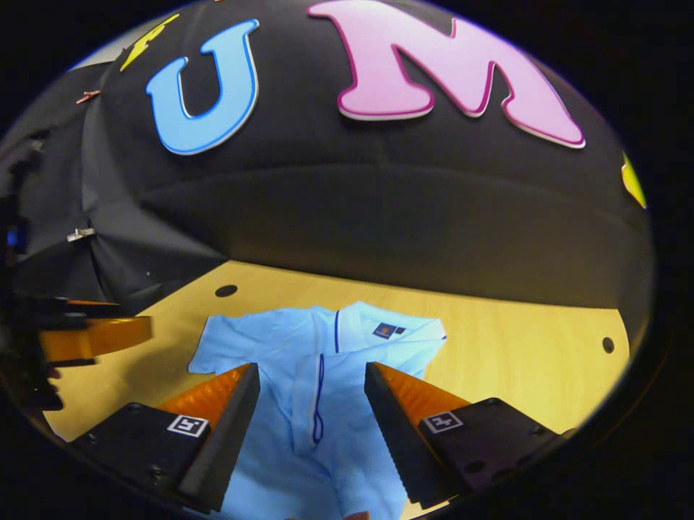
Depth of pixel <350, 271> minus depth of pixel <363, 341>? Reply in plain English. 14.8 cm.
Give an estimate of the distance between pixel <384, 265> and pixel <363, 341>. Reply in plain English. Close to 16.4 cm.
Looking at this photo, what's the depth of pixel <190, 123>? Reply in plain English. 26.9 cm, roughly.
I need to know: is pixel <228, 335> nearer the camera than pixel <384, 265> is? Yes.
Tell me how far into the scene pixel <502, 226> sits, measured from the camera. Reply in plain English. About 28.7 cm from the camera.
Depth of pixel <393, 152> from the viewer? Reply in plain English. It's roughly 27.2 cm from the lens.
